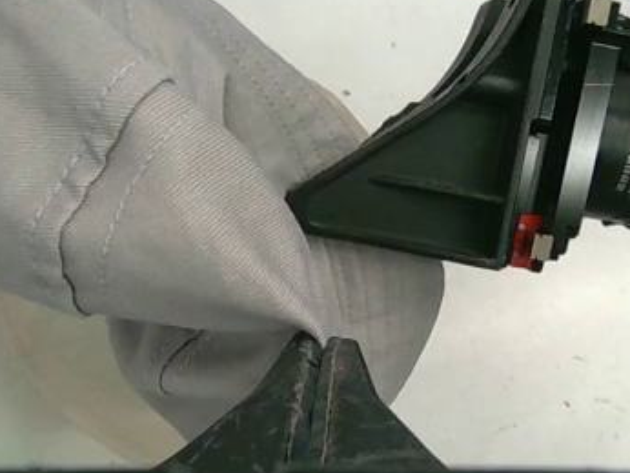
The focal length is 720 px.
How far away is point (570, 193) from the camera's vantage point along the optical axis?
240 millimetres

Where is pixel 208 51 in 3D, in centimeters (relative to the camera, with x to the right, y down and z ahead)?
(-3.5, -6.0, 24.0)

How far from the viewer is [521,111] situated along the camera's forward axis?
0.786 ft

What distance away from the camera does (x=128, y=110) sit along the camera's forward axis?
0.602ft

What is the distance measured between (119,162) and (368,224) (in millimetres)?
102

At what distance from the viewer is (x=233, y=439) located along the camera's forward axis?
0.297 ft

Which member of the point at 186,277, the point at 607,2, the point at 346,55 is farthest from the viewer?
the point at 346,55

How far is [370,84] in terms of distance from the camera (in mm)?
655

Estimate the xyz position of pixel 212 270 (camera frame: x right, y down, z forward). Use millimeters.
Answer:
(-25, 8, 175)

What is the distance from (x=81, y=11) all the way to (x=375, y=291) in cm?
14.1

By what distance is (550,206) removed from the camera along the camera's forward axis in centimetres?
24.4

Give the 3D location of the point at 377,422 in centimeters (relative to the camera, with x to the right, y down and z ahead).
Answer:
(0.8, 2.5, 9.5)

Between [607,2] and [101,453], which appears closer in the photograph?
[607,2]

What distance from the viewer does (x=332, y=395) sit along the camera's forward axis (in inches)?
4.20

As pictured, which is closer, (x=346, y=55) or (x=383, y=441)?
(x=383, y=441)

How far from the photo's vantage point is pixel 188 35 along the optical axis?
0.234 meters

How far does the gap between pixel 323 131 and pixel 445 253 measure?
64 millimetres

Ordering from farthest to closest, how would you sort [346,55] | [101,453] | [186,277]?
[346,55], [101,453], [186,277]

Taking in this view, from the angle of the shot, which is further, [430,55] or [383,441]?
[430,55]

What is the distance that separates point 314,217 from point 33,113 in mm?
106

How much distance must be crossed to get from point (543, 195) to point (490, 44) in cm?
5.5

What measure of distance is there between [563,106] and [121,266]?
156mm

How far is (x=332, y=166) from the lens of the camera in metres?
0.261
